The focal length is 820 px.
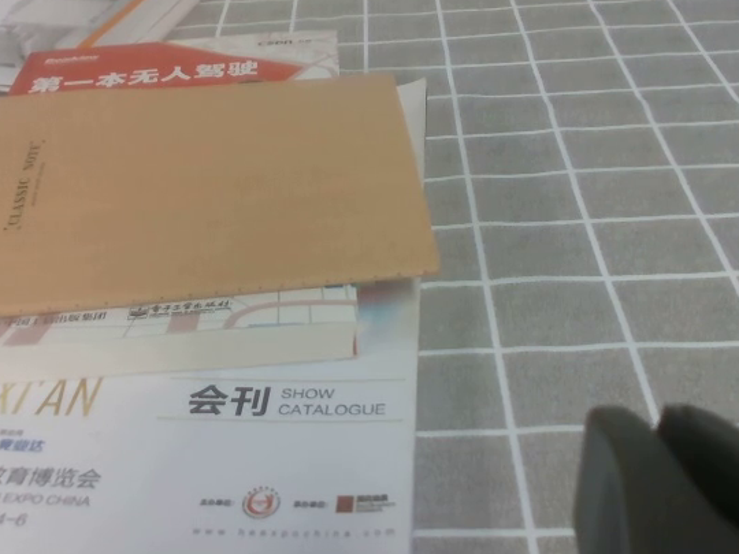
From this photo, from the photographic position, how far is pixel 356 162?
1.138 feet

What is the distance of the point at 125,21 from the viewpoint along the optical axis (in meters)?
0.523

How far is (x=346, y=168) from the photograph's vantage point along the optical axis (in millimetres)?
343

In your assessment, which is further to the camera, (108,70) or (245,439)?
(108,70)

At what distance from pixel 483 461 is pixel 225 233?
0.129m

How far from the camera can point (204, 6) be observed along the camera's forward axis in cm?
59.2

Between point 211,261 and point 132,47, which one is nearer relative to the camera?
point 211,261

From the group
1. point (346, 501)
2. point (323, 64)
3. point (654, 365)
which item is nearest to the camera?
point (346, 501)

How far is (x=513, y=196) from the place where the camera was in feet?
1.285

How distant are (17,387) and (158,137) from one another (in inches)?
5.04

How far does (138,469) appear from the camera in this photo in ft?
0.863

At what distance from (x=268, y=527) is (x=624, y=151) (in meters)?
0.268

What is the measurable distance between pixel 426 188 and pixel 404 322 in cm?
11.0

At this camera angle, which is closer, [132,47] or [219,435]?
[219,435]

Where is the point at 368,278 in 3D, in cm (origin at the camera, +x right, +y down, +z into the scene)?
(0.0, 0.0, 29.9)

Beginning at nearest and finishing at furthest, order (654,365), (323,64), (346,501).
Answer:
1. (346,501)
2. (654,365)
3. (323,64)

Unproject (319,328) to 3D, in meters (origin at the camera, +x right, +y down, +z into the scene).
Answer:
(-0.018, 0.018, 0.289)

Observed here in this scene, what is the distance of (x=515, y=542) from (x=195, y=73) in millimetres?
291

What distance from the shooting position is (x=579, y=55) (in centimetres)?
49.7

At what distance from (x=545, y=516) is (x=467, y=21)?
37.5 centimetres

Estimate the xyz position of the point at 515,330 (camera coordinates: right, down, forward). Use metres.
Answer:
(0.056, 0.021, 0.322)

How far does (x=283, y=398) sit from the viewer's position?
11.20 inches

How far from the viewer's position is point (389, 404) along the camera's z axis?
11.02 inches
